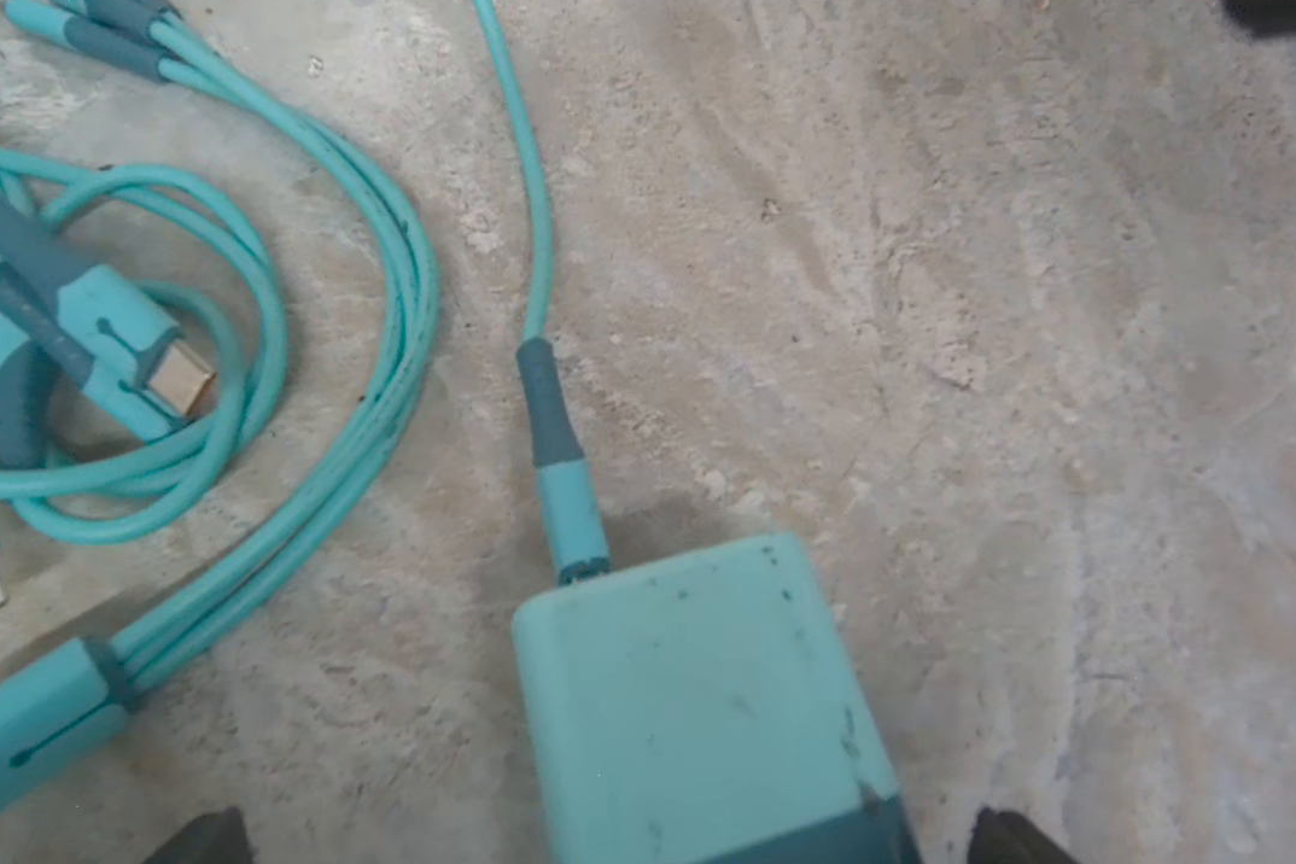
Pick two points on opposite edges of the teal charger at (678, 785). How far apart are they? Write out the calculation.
True size: about 4.0 cm
Edge pixels: (548, 825), (874, 726)
Apparent size = sqrt((874 - 548)^2 + (825 - 726)^2) = 341 px
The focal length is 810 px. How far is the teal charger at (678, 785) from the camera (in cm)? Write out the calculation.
Distance from the camera = focal length * true size / apparent size = 810 * 4.0 / 341 = 9.5 cm
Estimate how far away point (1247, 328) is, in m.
0.15
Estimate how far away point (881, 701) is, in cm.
12.2
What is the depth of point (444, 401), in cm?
13.8
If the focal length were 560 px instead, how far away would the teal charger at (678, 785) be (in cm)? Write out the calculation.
Distance from the camera = focal length * true size / apparent size = 560 * 4.0 / 341 = 6.6 cm
